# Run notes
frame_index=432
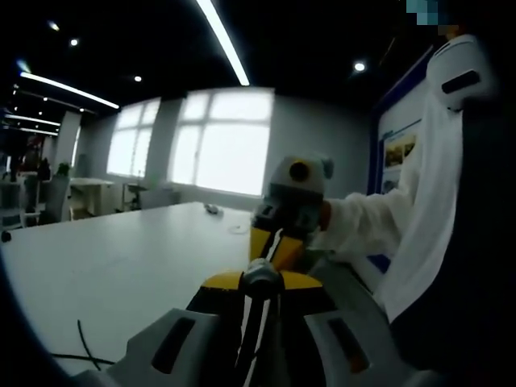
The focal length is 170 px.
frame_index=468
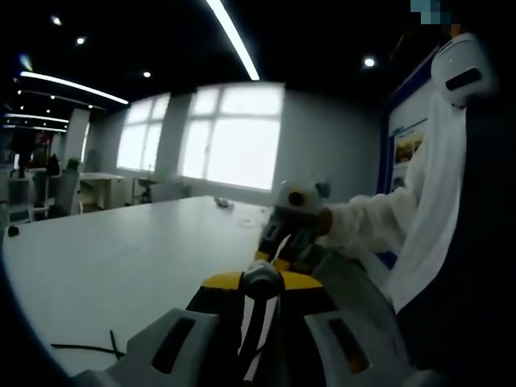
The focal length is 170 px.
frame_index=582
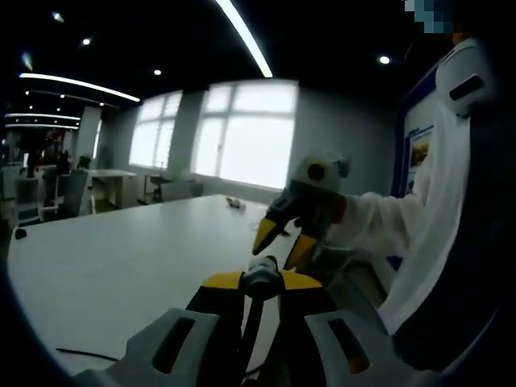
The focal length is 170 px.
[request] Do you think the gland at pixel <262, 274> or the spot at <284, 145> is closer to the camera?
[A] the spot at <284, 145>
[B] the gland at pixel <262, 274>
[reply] [B] the gland at pixel <262, 274>
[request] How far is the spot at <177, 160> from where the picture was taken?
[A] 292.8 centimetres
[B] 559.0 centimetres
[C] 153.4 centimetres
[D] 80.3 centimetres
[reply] [A] 292.8 centimetres
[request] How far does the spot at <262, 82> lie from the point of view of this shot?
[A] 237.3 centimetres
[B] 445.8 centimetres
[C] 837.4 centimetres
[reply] [A] 237.3 centimetres
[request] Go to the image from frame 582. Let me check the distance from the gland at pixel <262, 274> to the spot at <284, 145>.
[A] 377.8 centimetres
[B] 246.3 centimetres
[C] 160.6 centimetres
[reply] [B] 246.3 centimetres
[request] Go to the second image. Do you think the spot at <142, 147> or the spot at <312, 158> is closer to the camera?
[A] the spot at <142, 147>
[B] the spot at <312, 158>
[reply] [B] the spot at <312, 158>
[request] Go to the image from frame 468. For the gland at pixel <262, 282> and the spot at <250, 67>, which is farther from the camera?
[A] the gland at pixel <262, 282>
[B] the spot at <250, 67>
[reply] [B] the spot at <250, 67>
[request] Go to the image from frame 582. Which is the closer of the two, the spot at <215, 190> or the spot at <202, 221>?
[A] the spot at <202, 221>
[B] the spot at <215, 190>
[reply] [A] the spot at <202, 221>
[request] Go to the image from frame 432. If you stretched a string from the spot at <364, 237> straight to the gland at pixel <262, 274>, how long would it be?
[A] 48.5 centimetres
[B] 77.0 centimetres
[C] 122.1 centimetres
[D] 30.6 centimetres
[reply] [D] 30.6 centimetres
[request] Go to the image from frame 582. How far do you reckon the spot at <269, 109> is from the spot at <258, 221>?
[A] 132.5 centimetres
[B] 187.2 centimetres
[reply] [B] 187.2 centimetres
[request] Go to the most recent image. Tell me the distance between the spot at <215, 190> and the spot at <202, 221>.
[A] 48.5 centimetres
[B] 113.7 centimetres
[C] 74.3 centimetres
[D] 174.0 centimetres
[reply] [D] 174.0 centimetres
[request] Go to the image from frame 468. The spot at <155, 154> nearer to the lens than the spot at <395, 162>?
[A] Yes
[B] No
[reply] [B] No
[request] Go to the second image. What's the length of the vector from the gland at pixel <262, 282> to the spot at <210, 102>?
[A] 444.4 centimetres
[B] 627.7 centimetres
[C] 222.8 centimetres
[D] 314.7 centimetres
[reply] [D] 314.7 centimetres
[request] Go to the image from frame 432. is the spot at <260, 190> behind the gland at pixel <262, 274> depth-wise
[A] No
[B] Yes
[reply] [B] Yes
